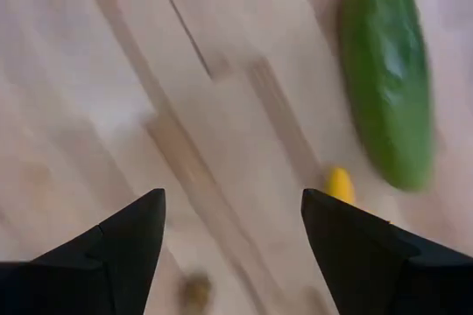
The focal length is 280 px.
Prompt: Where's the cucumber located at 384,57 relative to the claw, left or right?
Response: From what I can see, right.

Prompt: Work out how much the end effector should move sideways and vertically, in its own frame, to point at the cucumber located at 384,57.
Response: Move 97 millimetres right and 51 millimetres up.

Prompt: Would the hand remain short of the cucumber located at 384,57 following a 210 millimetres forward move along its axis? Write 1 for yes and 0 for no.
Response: 0

